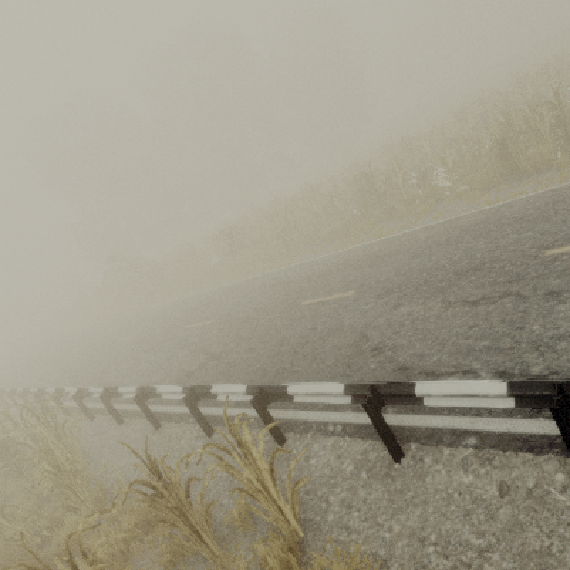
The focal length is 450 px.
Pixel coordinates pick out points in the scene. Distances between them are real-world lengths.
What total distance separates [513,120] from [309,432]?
1065 centimetres

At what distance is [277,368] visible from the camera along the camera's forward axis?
881 centimetres

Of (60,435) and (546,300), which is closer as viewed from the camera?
(546,300)

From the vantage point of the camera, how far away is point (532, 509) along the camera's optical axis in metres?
3.91

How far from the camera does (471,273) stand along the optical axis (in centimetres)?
785

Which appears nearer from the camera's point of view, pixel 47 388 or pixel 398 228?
pixel 398 228

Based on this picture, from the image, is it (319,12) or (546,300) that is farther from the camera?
(319,12)

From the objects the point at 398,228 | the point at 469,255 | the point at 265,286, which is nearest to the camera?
the point at 469,255

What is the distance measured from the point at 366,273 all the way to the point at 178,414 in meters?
5.22

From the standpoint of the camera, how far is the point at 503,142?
1221 centimetres

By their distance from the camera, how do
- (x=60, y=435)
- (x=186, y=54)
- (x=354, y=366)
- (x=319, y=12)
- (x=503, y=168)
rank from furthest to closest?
(x=319, y=12)
(x=186, y=54)
(x=503, y=168)
(x=60, y=435)
(x=354, y=366)

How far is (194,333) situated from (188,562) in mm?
8985

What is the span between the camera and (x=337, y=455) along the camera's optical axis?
19.5 feet

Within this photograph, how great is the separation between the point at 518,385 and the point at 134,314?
23.4 m

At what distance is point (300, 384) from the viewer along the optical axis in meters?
6.05

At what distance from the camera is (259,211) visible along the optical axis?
31303mm

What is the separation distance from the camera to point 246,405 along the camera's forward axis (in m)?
8.26

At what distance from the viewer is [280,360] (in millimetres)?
9070
